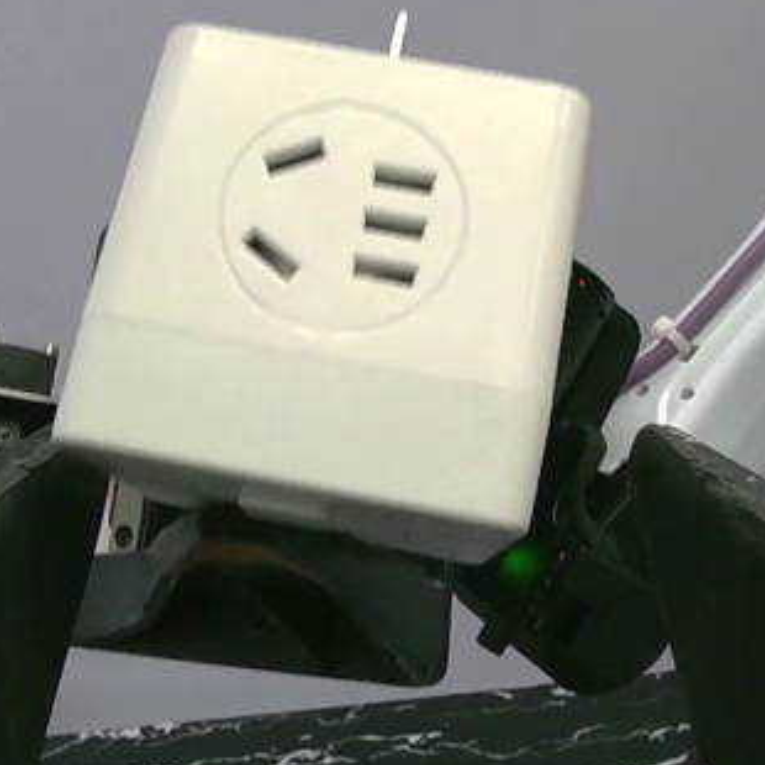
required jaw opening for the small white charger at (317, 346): 5.6 cm
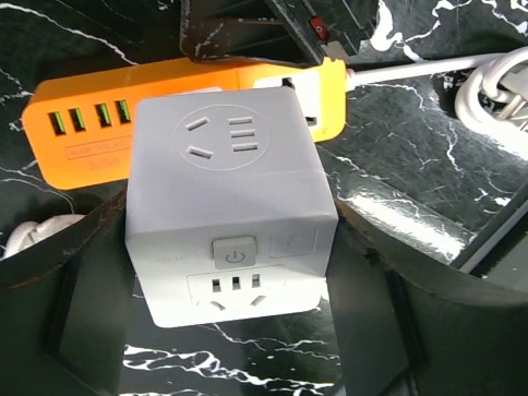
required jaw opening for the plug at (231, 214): 5.6 cm
